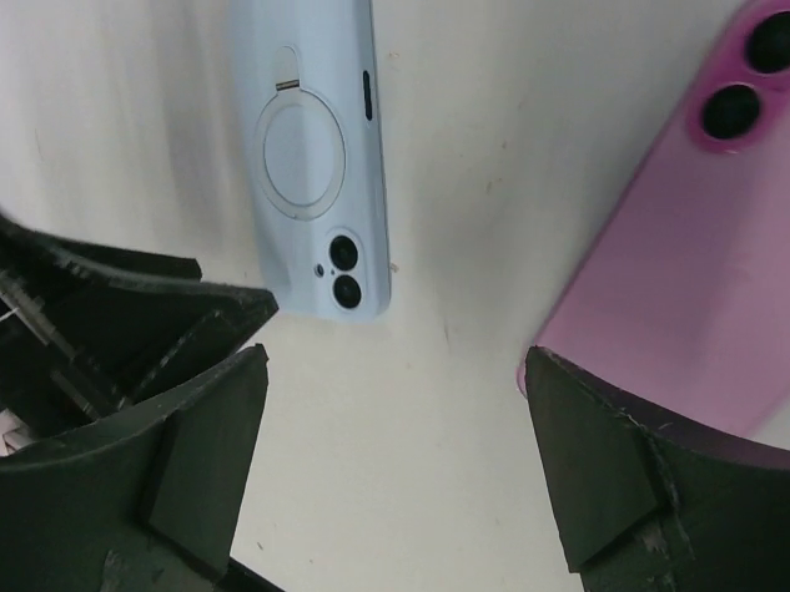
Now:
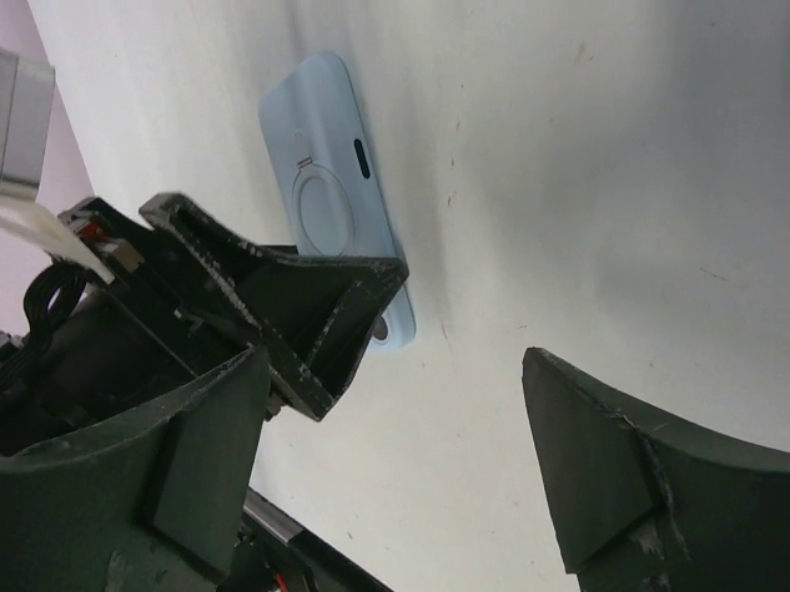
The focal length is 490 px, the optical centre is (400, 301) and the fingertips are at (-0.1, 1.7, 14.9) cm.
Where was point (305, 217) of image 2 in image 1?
[269, 156]
